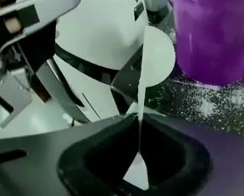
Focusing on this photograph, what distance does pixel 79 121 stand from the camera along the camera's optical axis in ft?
3.792

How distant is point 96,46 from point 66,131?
0.388m

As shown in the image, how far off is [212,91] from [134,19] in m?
0.410

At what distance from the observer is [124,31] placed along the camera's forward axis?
0.404 meters

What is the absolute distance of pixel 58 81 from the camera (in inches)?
24.33

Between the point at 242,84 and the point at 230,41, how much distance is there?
97mm

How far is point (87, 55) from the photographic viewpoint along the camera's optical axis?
0.443 metres

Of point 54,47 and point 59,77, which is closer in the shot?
point 54,47

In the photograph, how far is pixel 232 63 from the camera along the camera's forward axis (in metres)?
0.128

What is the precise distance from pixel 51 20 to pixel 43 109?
1.912m

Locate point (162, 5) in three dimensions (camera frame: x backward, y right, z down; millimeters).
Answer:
(-858, 339, -777)

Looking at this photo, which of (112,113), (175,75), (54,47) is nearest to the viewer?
(54,47)

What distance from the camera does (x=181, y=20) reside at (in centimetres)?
13.4

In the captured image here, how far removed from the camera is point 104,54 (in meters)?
0.437

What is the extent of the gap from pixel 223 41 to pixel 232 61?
39 millimetres

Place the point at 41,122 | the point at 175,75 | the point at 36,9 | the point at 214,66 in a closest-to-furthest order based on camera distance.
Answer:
1. the point at 36,9
2. the point at 214,66
3. the point at 175,75
4. the point at 41,122

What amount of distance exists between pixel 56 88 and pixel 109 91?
0.339 m

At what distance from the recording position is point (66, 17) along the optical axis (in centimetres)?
33.8

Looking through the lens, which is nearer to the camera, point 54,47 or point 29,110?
point 54,47

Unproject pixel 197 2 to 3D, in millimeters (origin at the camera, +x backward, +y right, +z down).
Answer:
(-90, 77, -92)

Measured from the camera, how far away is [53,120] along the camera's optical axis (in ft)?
5.212

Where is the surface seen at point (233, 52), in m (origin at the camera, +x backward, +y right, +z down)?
(-0.114, 0.136, -0.046)

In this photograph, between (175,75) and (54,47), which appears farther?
(175,75)
